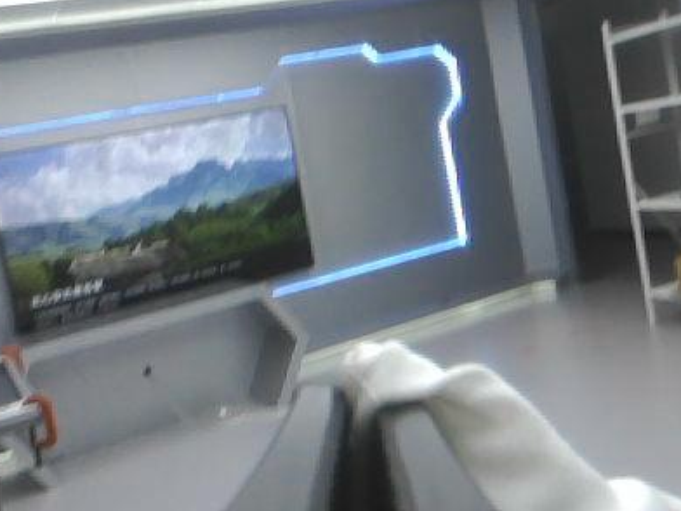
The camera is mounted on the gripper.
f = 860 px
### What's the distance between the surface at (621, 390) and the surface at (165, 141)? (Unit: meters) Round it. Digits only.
3.2

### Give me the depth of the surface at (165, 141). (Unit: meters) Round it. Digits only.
5.6

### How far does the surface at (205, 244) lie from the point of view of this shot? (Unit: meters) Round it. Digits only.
5.7

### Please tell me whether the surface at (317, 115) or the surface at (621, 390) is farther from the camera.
surface at (317, 115)

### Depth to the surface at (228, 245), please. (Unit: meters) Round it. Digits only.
5.7

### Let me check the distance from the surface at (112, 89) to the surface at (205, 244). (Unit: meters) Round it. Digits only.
1.2

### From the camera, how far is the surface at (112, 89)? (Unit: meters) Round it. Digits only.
5.7

